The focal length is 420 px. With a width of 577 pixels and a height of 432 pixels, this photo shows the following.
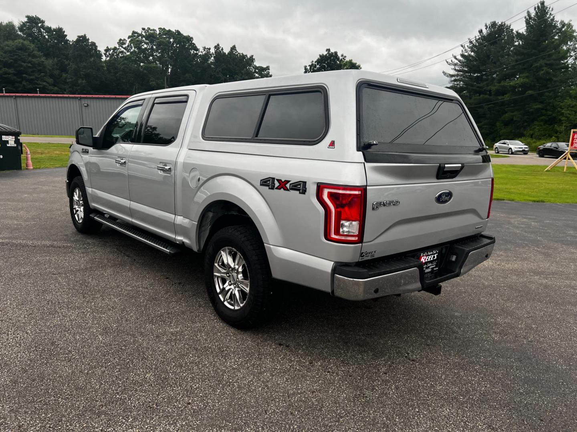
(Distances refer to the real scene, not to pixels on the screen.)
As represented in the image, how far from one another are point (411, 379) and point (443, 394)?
226 millimetres

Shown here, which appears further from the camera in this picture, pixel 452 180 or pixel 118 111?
pixel 118 111

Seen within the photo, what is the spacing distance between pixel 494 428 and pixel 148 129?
400cm

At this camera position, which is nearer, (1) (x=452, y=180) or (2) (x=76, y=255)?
(1) (x=452, y=180)

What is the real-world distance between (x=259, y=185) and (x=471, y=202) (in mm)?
1722

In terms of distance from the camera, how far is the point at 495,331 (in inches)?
140

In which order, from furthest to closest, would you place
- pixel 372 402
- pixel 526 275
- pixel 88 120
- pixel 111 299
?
pixel 88 120, pixel 526 275, pixel 111 299, pixel 372 402

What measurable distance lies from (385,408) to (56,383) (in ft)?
6.66

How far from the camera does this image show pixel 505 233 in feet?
23.7

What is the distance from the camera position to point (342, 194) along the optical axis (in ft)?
8.39

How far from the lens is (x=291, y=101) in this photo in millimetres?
3117

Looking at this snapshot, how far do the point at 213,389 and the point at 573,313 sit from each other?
3458mm

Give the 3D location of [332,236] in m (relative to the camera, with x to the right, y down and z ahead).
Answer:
(0.28, 0.13, 2.62)

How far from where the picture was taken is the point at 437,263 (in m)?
3.28

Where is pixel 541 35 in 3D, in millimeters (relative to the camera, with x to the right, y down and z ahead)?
(30480, -21827, 50125)

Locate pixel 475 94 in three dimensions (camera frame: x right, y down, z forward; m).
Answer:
(26.35, -17.23, 58.69)

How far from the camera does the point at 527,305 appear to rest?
4133 mm

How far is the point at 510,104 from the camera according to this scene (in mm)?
53844

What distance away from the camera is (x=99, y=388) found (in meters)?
2.56

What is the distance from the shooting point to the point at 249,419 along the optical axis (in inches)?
92.0

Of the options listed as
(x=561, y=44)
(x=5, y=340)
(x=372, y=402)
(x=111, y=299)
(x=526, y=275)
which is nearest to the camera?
(x=372, y=402)

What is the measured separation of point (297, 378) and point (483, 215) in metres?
2.12

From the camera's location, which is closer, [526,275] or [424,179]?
[424,179]
